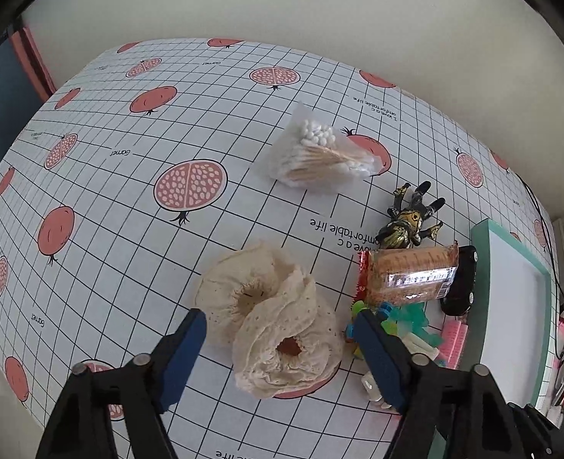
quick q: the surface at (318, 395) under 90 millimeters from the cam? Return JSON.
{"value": false}
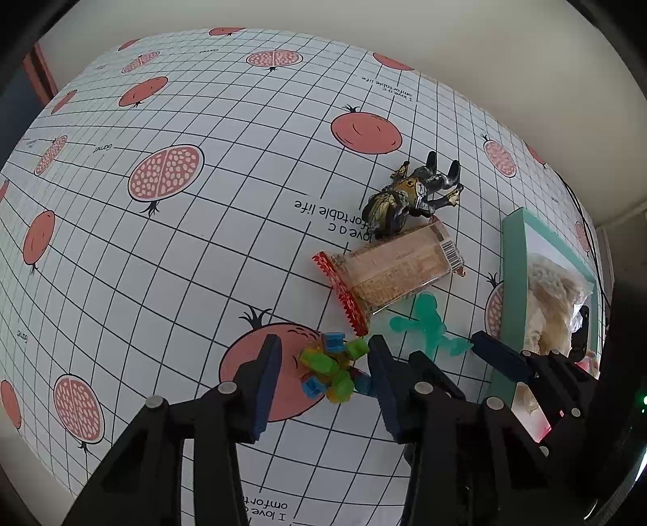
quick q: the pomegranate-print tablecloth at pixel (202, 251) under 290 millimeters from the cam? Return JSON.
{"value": true}
